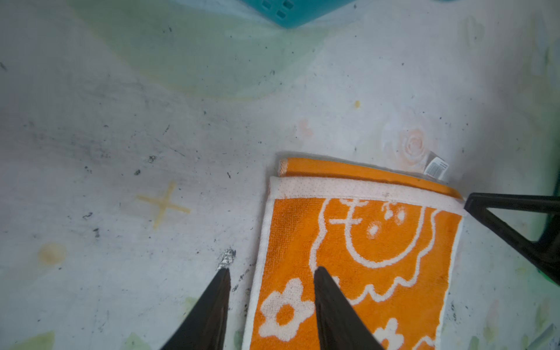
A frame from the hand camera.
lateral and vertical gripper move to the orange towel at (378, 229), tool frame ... 0.11 meters to the right and 0.05 meters down
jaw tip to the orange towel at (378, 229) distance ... 0.15 meters
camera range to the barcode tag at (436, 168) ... 0.23 meters
